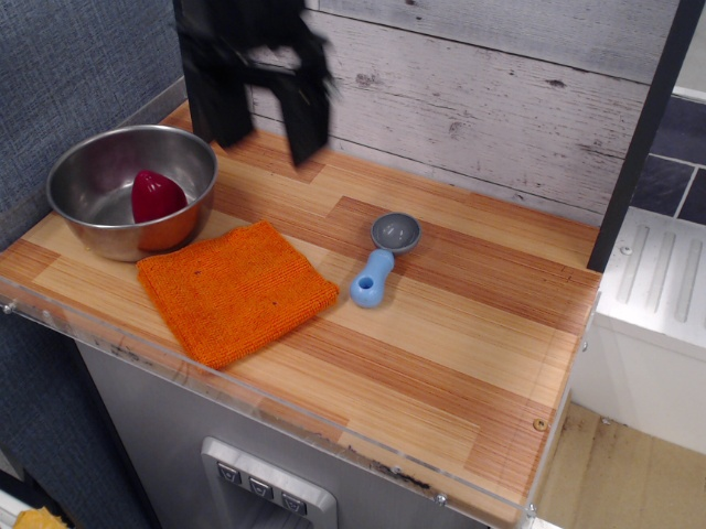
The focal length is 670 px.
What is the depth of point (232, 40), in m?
0.338
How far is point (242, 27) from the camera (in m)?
0.328
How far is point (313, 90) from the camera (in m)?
0.331
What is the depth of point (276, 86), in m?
0.332
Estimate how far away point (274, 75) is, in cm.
34.3
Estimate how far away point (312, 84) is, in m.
0.329
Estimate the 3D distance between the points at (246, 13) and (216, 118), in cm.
7.3
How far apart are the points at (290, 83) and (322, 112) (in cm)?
3.5
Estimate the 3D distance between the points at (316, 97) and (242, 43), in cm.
4.6
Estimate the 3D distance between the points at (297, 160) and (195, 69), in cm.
7.6
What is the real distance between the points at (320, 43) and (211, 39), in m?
0.067
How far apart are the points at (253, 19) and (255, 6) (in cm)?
0.6
